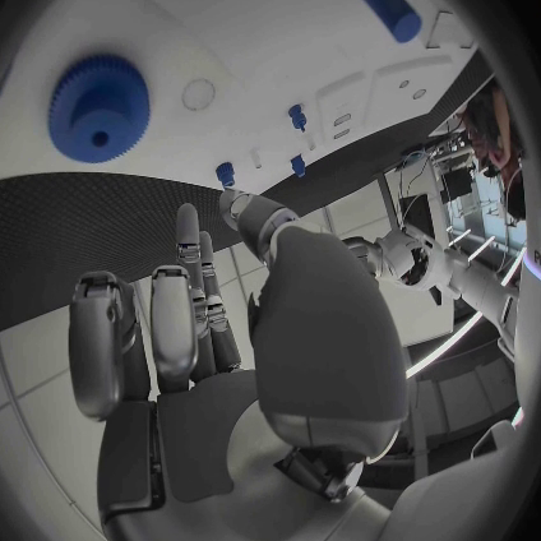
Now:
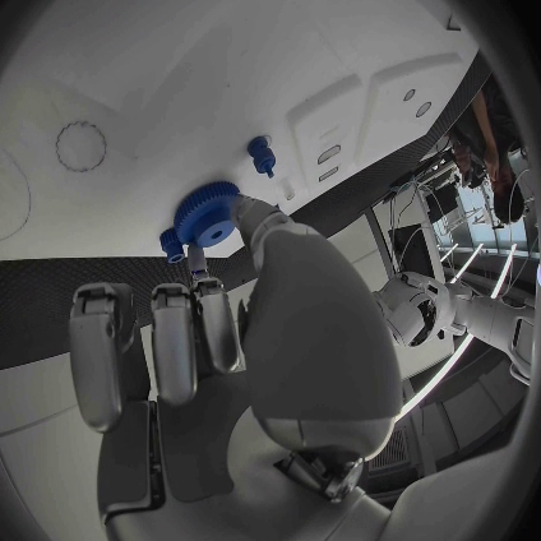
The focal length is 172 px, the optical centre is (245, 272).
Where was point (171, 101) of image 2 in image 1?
[256, 81]
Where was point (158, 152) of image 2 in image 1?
[239, 107]
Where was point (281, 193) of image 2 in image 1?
[305, 145]
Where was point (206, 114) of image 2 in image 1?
[271, 90]
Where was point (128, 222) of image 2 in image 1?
[202, 152]
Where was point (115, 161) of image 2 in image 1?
[214, 108]
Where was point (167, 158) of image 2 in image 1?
[243, 112]
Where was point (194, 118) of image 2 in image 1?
[265, 91]
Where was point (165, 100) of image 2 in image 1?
[253, 79]
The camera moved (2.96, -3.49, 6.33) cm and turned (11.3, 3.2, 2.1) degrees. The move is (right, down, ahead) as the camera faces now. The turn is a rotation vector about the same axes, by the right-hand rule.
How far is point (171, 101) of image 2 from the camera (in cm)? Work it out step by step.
Match in image 1: (256, 81)
Lens distortion: too large to triangulate
Depth by eye ≈ 5.5 cm
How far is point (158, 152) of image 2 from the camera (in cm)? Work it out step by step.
Match in image 1: (239, 107)
Lens distortion: too large to triangulate
Depth by eye ≈ 7.5 cm
